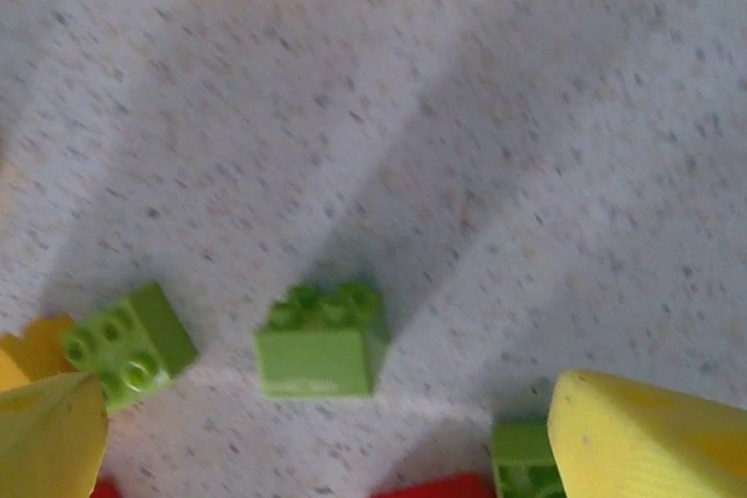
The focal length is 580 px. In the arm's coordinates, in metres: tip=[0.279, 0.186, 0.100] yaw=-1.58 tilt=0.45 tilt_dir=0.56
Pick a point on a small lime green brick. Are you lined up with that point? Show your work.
Small lime green brick: pixel (319, 341)
Going straight down, the gripper lands at: (398, 274)
Offset right in the picture ≈ -0.018 m
Offset up in the picture ≈ -0.012 m
Picture right, in the arm's axes = (cos(yaw), sin(yaw)) = (cos(-1.58), sin(-1.58)) = (-0.009, -1.000)
Picture up, in the arm's axes = (-sin(yaw), cos(yaw)) = (1.000, -0.009)
Move = offset right · picture right + offset up · picture up = -0.018 · (-0.009, -1.000) + (-0.012) · (1.000, -0.009) = (-0.012, 0.018) m
Target = tip + move = (0.279, 0.186) + (-0.012, 0.018) = (0.267, 0.204) m
Distance to move = √((-0.012)² + 0.018²) = 0.022 m
Lined up (within 0.02 m)? 0.022 ≥ 0.02, so no
